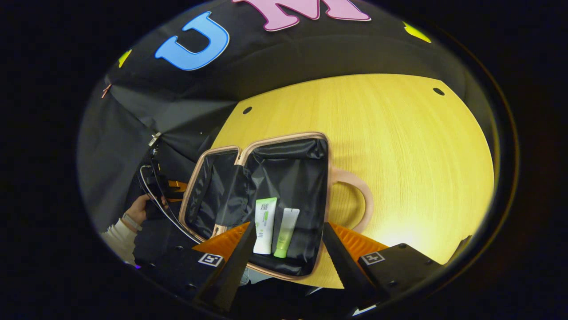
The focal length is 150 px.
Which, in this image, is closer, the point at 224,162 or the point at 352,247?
the point at 352,247

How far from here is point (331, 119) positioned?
0.389m

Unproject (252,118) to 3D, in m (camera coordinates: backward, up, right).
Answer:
(-0.602, 0.233, -0.145)

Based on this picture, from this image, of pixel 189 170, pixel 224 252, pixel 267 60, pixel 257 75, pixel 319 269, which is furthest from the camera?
pixel 189 170

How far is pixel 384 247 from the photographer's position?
0.070 meters

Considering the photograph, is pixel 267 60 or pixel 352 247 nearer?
pixel 352 247

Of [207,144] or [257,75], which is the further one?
[207,144]

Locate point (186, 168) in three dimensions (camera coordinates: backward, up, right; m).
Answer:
(-0.770, -0.032, -0.642)

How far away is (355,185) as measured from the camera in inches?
8.80

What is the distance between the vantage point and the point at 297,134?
308 millimetres

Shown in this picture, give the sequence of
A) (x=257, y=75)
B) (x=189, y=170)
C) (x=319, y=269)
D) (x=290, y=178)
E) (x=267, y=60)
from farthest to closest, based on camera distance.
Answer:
(x=189, y=170) > (x=257, y=75) > (x=267, y=60) > (x=290, y=178) > (x=319, y=269)

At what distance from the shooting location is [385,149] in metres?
0.271

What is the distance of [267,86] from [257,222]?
0.666 metres

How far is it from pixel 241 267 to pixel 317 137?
0.919 ft

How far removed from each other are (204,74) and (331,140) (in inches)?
24.86

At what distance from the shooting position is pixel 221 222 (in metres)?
0.262

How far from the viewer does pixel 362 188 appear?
0.211 metres

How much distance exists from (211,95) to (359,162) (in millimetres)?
805

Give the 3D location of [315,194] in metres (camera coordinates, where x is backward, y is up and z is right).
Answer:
(-0.276, -0.070, 0.062)

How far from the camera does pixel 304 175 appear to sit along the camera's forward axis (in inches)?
12.31

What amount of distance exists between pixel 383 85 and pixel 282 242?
2.121 ft

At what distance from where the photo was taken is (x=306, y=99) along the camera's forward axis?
49.4 centimetres

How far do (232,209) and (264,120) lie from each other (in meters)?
0.412
